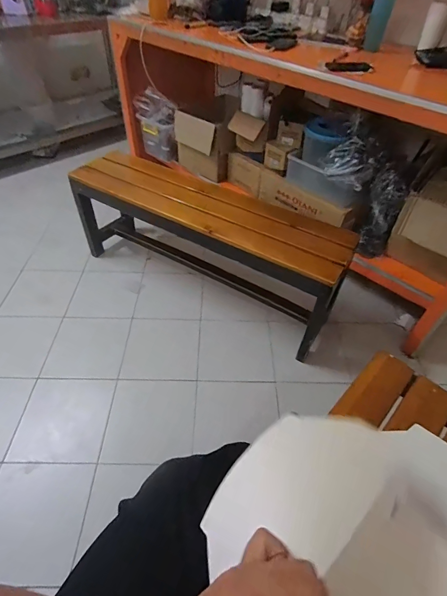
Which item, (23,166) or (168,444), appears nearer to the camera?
(168,444)

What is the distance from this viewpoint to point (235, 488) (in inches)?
13.48

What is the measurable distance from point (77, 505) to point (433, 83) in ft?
5.943

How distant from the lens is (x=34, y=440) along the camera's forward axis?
111.9cm

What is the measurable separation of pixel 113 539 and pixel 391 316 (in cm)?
134.7

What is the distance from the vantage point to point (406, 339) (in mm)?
1337

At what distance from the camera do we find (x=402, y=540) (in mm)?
408

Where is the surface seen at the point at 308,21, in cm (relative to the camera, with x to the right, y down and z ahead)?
(38.5, -125.0, 152.2)

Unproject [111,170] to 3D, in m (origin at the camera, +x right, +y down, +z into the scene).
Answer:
(-0.480, -0.544, 1.442)

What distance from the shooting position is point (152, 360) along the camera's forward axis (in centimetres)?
131.3

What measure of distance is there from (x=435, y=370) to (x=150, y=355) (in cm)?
145.1

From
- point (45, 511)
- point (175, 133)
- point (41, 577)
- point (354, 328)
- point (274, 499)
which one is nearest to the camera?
point (274, 499)

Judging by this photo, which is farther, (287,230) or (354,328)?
(354,328)

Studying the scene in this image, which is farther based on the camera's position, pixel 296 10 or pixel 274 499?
pixel 296 10

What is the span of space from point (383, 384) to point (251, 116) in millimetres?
1397

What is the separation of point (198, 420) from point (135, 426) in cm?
21.5

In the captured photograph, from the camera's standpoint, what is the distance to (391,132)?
4.177 feet

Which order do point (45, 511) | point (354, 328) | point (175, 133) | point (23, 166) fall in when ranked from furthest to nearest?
point (23, 166) > point (175, 133) > point (354, 328) > point (45, 511)

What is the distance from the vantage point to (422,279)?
135.3 centimetres

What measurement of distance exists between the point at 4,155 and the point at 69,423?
79.52 inches

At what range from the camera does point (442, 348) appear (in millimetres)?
1747

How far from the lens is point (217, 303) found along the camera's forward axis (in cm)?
155.1

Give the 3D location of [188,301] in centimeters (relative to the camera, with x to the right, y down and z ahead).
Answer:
(-16.1, 1.6, 154.4)
